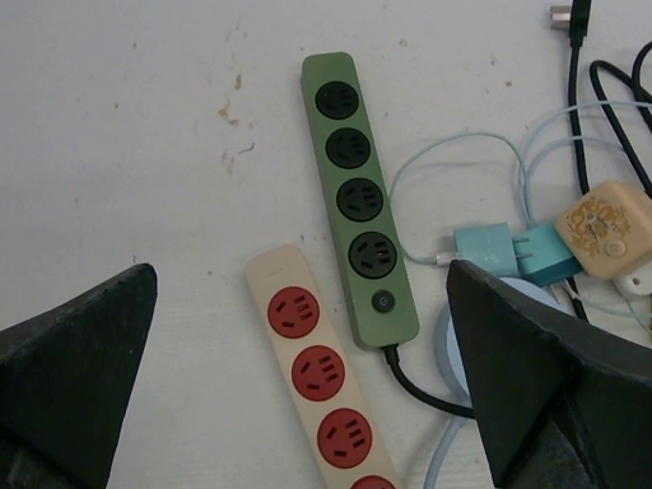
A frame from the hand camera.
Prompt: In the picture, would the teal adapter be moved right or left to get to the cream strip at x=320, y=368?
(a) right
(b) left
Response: (b) left

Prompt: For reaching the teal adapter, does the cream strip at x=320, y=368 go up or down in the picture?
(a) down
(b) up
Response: (b) up

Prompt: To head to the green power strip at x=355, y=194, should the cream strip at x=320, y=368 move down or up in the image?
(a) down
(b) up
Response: (b) up

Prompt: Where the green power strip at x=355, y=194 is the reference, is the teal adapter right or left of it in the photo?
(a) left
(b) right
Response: (b) right

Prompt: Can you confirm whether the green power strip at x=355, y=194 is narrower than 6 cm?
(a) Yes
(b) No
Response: (a) Yes

